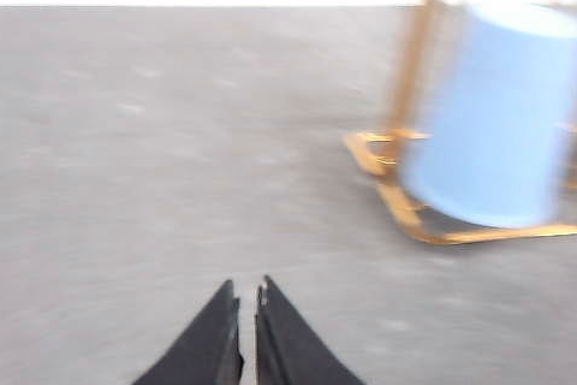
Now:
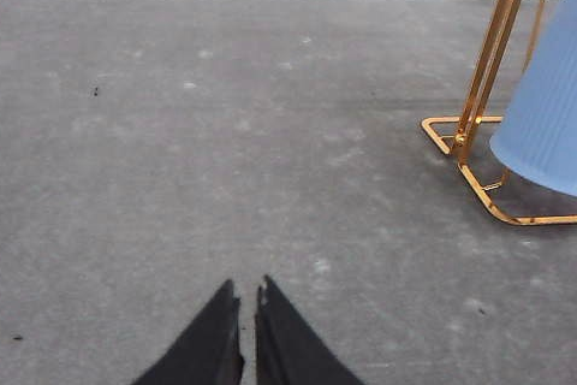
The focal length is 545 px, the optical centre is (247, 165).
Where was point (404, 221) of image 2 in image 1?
[335, 244]
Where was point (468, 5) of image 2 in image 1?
[400, 13]
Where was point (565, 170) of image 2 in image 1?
[470, 200]
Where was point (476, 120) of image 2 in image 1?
[398, 146]
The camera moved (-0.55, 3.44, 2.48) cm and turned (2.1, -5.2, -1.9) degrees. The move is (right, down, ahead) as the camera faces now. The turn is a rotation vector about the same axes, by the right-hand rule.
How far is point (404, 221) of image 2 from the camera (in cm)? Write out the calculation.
Match in image 1: (335, 244)
Lens distortion: small
Corrected for the turn = (335, 244) rotated by (-2.1, 5.2, 1.9) degrees = (384, 270)
Parallax in y = 270 - 221 = 49 px
Pixels from centre = 270 - 165 = 105 px
Depth = (focal length * move down - pixels from centre * move ahead) / parallax = (545 * 3.44 - 105 * 2.48) / 49 = (1874.8 - 260.4) / 49 = 1614.4 / 49 = 32.9 cm
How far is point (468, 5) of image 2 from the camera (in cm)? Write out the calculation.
Match in image 1: (400, 13)
Lens distortion: small
Corrected for the turn = (400, 13) rotated by (-2.1, 5.2, 1.9) degrees = (458, 36)
Parallax in y = 36 - 5 = 31 px
Pixels from centre = 36 - 165 = -129 px
Depth = (focal length * move down - pixels from centre * move ahead) / parallax = (545 * 3.44 - (-129) * 2.48) / 31 = (1874.8 - (-319.92)) / 31 = 2194.72 / 31 = 70.8 cm
